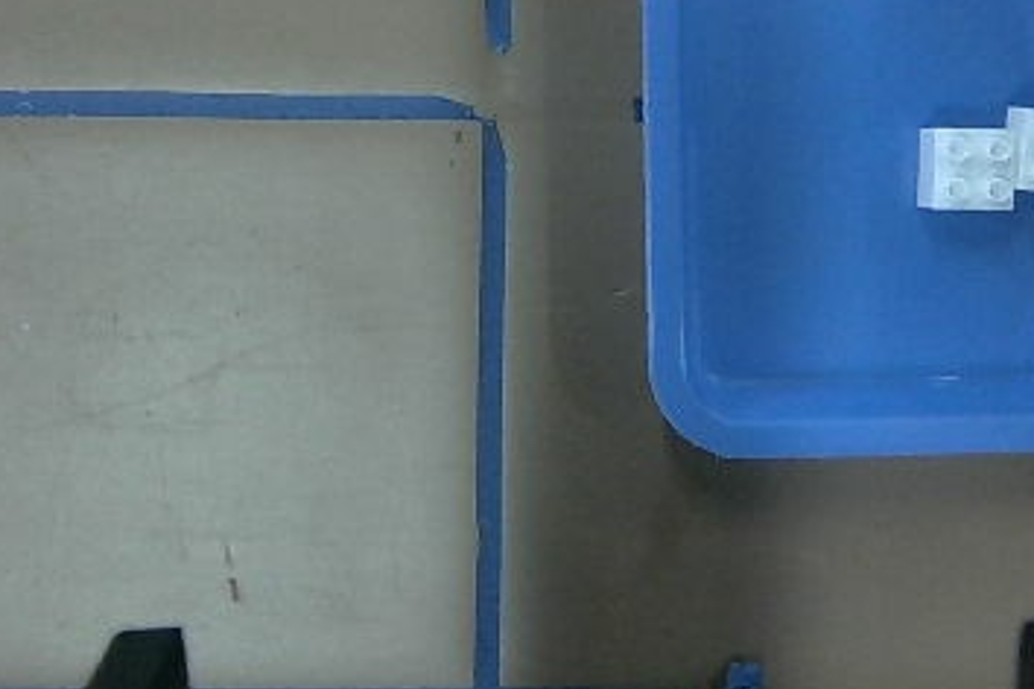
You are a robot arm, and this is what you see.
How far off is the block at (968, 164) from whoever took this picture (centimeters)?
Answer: Around 53.1 cm.
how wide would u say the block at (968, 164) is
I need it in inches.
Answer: Just about 1.4 in.
